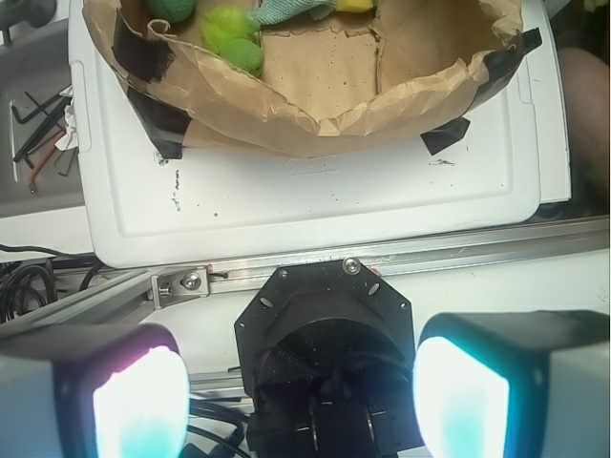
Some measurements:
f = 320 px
The distance between the lens and the surface at column 266, row 269 is 0.284 m.
In camera coordinates, the surface at column 503, row 99 has a depth of 0.274 m.
In camera coordinates, the surface at column 590, row 212 has a depth of 0.277 m.
The estimated depth of the surface at column 174, row 284 from the camera is 0.285 m.
The surface at column 353, row 248 sits 0.278 m from the camera.
